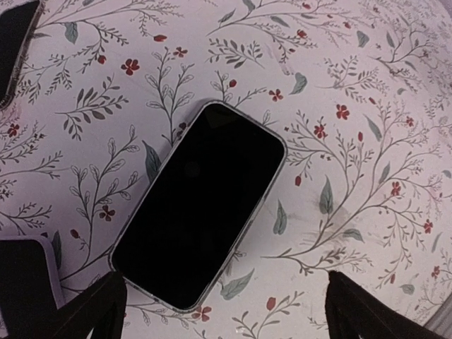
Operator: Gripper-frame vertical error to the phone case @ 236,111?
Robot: 4.8cm up.
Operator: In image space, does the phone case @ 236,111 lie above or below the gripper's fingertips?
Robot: Above.
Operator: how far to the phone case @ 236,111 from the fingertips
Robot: About 12.7cm.
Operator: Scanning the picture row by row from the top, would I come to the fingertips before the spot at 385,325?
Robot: Yes.
